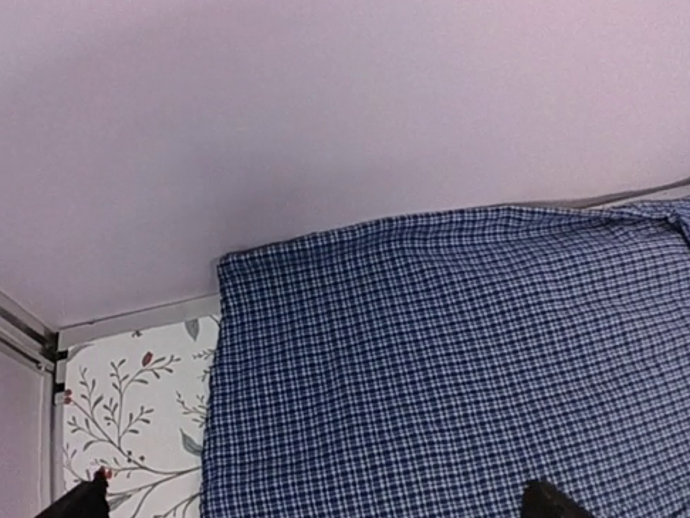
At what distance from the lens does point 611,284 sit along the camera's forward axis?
1.065 ft

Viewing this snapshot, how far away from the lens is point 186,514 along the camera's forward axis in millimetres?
270

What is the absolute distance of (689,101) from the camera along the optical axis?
284 mm

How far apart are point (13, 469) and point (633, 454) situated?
44.3cm

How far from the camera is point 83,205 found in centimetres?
25.6

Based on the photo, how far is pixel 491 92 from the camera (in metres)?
0.26

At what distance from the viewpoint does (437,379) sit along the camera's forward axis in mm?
302

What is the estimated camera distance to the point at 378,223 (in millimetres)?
332

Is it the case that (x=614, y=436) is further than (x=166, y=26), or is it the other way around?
(x=614, y=436)

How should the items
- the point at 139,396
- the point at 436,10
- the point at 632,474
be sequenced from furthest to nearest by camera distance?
the point at 139,396 > the point at 632,474 > the point at 436,10

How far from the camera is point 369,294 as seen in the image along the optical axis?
1.082 feet

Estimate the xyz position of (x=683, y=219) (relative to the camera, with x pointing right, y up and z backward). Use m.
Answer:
(0.288, 0.035, -0.342)

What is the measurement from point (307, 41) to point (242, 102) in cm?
4.5

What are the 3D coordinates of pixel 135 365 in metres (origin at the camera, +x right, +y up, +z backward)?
(-0.155, -0.079, -0.330)

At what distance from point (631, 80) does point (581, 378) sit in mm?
197

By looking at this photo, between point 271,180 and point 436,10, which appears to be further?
point 271,180

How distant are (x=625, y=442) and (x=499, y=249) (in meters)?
0.17

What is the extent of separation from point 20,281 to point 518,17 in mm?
364

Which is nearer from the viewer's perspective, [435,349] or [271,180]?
[271,180]

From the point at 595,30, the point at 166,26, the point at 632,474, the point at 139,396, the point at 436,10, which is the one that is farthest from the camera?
the point at 139,396

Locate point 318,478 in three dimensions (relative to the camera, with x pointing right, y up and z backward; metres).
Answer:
(-0.015, -0.135, -0.276)

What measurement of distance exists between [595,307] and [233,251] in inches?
10.24

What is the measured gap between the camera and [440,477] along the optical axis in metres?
0.27
